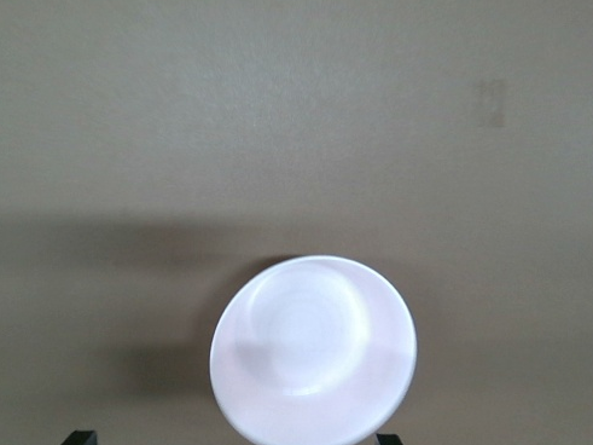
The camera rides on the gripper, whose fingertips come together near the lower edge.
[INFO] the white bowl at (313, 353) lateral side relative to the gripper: right
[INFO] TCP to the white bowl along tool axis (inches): 6
